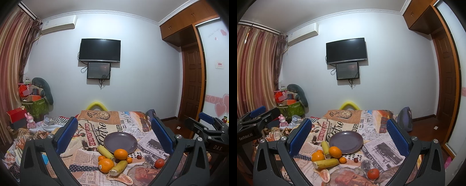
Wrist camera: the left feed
Comparing the surface at (x=44, y=122) and the surface at (x=141, y=74), the more distant object is the surface at (x=141, y=74).
Measured point to point, the surface at (x=107, y=100) and the bed near (x=128, y=118) are 0.9 meters apart.
The depth of the surface at (x=51, y=76) is 1.3 meters.
